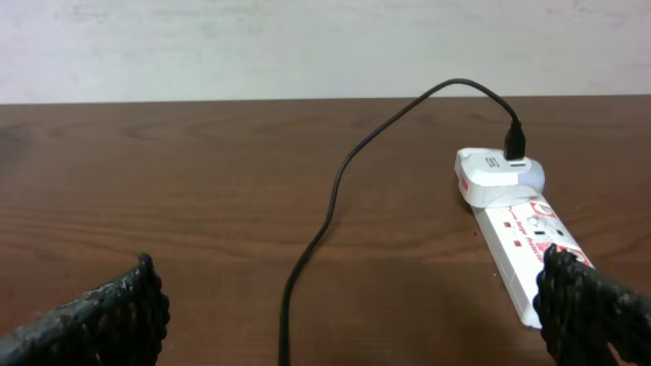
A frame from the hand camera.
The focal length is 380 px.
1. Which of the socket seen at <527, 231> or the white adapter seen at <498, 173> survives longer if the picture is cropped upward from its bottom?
the white adapter
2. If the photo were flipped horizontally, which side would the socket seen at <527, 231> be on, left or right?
left
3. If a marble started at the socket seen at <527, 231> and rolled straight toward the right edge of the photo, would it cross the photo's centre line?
no
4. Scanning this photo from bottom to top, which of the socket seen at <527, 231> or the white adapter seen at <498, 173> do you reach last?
the white adapter
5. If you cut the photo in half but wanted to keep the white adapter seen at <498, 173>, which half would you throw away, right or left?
left
